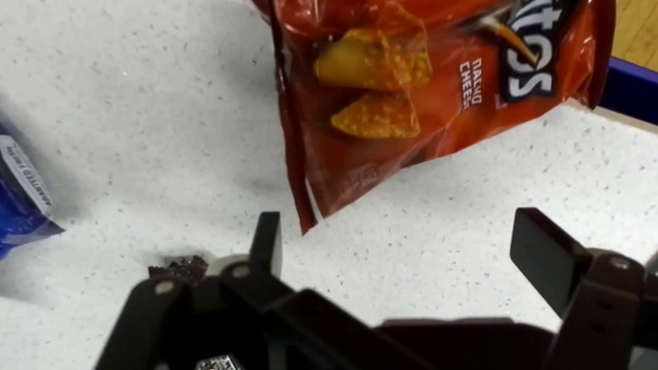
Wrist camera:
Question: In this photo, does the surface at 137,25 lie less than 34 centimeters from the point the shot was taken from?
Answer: Yes

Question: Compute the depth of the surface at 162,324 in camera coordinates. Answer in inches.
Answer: Roughly 4 inches.

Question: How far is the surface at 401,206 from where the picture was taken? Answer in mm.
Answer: The surface at 401,206 sits about 233 millimeters away.

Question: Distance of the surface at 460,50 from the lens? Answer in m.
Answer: Roughly 0.17 meters from the viewpoint.

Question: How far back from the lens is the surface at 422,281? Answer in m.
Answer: Approximately 0.25 meters.

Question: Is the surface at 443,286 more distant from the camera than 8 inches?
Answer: Yes

